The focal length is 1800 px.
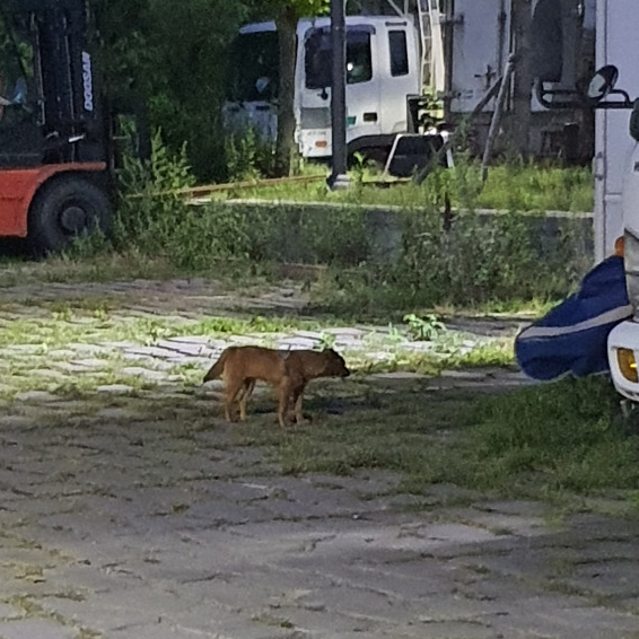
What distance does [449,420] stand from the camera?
8070 millimetres

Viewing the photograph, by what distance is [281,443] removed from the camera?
756cm

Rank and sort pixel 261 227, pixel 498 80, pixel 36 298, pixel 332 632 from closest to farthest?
pixel 332 632, pixel 36 298, pixel 261 227, pixel 498 80

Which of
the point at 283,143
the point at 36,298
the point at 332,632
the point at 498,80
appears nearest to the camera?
the point at 332,632

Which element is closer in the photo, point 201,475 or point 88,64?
point 201,475

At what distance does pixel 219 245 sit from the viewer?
1630cm

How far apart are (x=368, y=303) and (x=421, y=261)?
2.05ft

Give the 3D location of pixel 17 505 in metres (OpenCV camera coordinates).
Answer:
(-1.08, 0.66, 6.44)

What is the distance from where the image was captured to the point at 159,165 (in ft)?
58.5

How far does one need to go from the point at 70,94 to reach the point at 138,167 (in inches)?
44.9

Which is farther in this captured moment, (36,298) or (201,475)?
(36,298)

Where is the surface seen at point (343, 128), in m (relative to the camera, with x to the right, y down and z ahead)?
(0.30, -2.33, 21.86)

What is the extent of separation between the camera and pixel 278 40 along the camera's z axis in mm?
28193

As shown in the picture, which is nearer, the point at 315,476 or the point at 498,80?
the point at 315,476

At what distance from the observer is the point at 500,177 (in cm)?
1431

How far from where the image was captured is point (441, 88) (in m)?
29.7

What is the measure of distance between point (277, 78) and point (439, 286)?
16.6 meters

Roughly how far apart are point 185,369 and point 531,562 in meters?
4.45

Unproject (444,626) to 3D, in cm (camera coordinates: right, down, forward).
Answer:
(33, 82, 480)

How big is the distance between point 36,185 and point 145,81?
22.8 feet

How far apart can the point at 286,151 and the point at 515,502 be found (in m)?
20.3

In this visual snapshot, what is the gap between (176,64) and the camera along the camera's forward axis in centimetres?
2582

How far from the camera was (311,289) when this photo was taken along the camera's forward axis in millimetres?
13766
